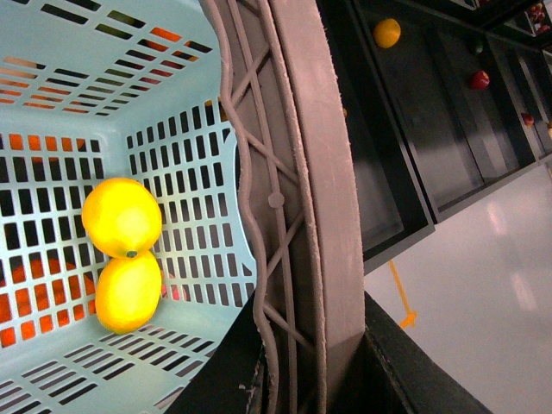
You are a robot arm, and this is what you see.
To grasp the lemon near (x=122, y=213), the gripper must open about 5.9 cm.
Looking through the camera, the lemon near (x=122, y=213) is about 28.4 cm away.
